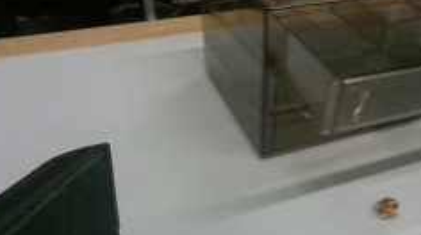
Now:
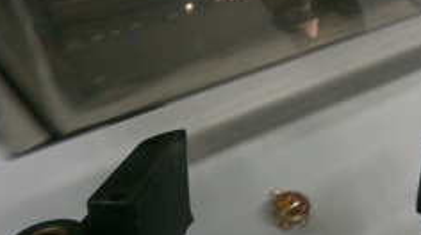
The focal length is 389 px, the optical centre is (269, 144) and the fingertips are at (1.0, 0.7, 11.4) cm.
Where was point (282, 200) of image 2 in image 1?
[383, 202]
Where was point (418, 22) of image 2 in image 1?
out of view
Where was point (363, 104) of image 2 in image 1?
[420, 166]
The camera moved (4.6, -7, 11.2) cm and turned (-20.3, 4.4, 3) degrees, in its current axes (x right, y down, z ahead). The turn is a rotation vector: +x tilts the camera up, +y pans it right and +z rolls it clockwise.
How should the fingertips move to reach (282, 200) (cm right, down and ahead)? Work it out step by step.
Match in image 1: (383, 202)
Lens distortion: small
Corrected for the turn = (383, 202) rotated by (20.3, -4.4, -3) degrees = (351, 58)
Disparity in y = 58 − 200 = -142 px
Pixels from centre = 58 − 144 = -86 px
Depth = (focal length × move down − pixels from centre × move ahead) ÷ disparity = (389 × (-7) − (-86) × 11.2) ÷ (-142) = (-2723 − (-963.2)) ÷ (-142) = -1759.8 ÷ (-142) = 12.4 cm
Right of the camera = (x − centre x) × depth ÷ focal length = (282 − 269) × 12.4 ÷ 389 = 0.4 cm
Down from the camera = (y − centre y) × depth ÷ focal length = (200 − 144) × 12.4 ÷ 389 = 1.8 cm
From the fingertips = (right, down, depth) − fingertips = (0.4, 1.8, 12.4) − (1.0, 0.7, 11.4) = (-0.6, 1.1, 1.0) cm
Between the fingers? maybe
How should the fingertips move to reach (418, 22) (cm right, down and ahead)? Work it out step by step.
Match in image 1: out of view, so can't triangulate
Depth by eye ≈ 18.1 cm
Right of the camera = (x − centre x) × depth ÷ focal length = (418 − 269) × 18.1 ÷ 389 = 6.9 cm
Down from the camera = (y − centre y) × depth ÷ focal length = (22 − 144) × 18.1 ÷ 389 = -5.7 cm
From the fingertips = (right, down, depth) − fingertips = (6.9, -5.7, 18.1) − (1.0, 0.7, 11.4) = (5.9, -6.4, 6.7) cm
Between the fingers? no
